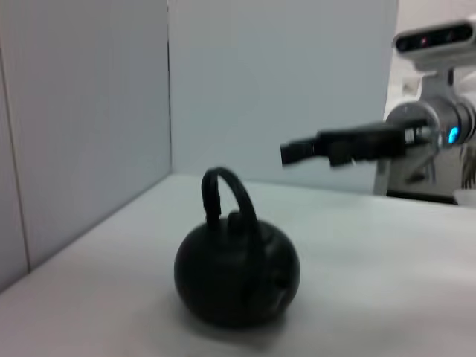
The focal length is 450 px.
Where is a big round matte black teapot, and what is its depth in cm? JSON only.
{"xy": [236, 263], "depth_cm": 42.4}
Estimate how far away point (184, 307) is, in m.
0.495
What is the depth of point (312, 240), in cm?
64.8
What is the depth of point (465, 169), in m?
2.148
